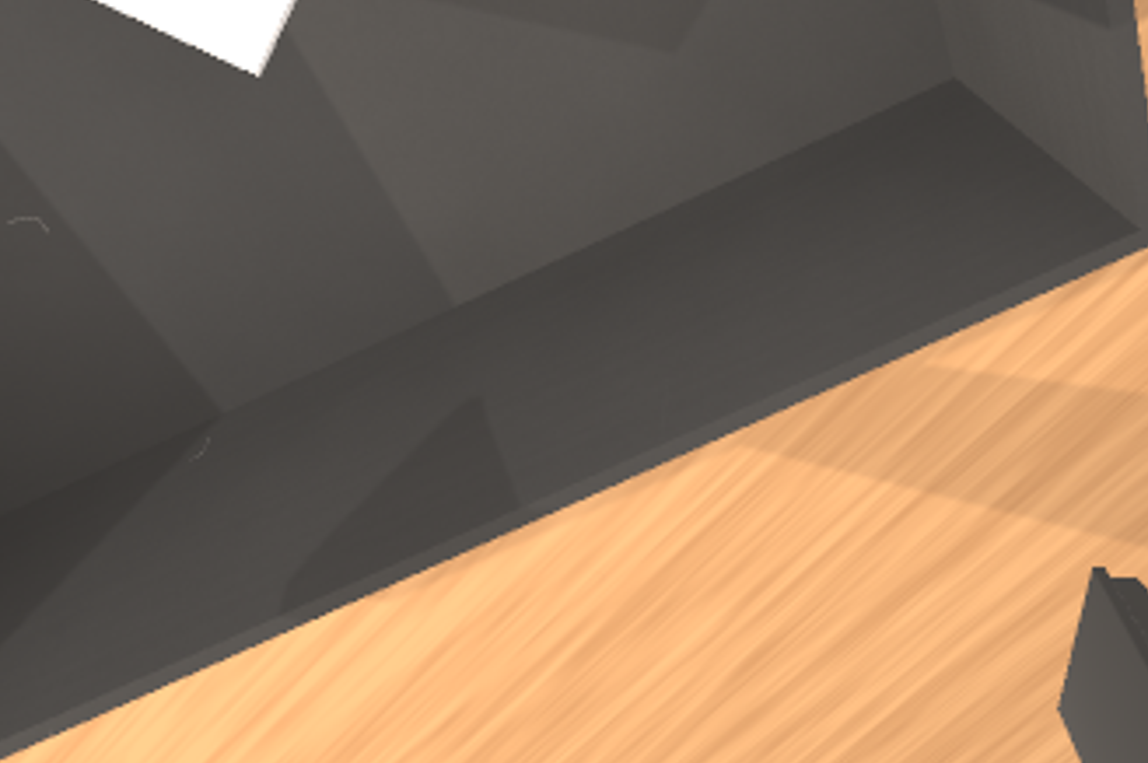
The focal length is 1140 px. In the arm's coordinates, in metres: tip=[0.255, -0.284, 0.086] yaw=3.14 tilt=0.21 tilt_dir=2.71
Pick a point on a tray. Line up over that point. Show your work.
Tray: at (463, 169)
Where the gripper would land: (460, 251)
Offset right in the image: about 0.001 m
Offset up in the image: about 0.013 m
Image right, in the arm's axes = (cos(yaw), sin(yaw)) = (cos(3.14), sin(3.14)) = (-1.000, 0.002)
Image up, in the arm's axes = (-sin(yaw), cos(yaw)) = (-0.002, -1.000)
Move = offset right * image right + offset up * image up = 0.001 * (-1.000, 0.002) + 0.013 * (-0.002, -1.000) = (-0.001, -0.013) m
Goal = tip + move = (0.255, -0.284) + (-0.001, -0.013) = (0.254, -0.297) m
Length of the move = sqrt((-0.001)^2 + (-0.013)^2) = 0.013 m
Lined up before the move (within 0.02 m)? 0.013 < 0.02, so yes
